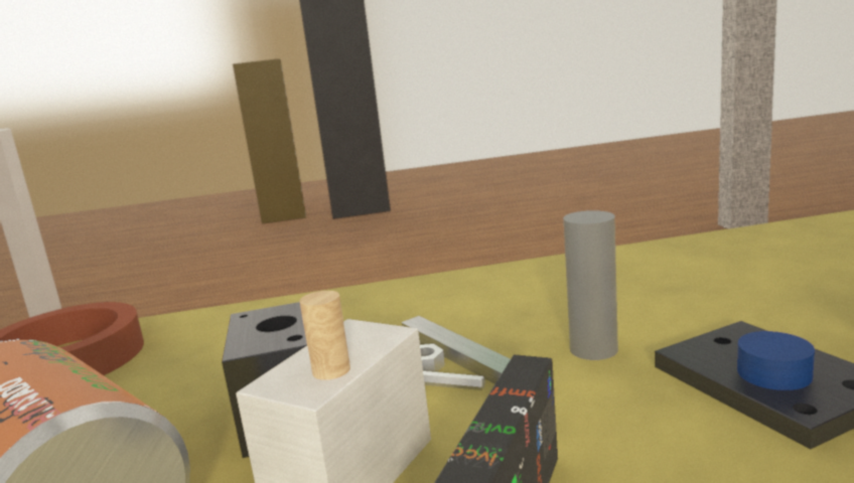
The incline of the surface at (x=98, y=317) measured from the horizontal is 90 degrees.
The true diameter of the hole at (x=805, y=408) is 0.4 inches.
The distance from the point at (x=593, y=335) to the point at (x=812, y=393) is 4.3 inches.
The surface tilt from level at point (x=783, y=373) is 90 degrees.
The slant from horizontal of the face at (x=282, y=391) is 0 degrees.
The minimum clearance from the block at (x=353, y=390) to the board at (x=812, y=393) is 5.3 inches.
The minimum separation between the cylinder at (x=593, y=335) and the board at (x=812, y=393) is 1.0 inches.
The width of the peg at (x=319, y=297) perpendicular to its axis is 0.6 inches.
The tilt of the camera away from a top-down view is 74 degrees.
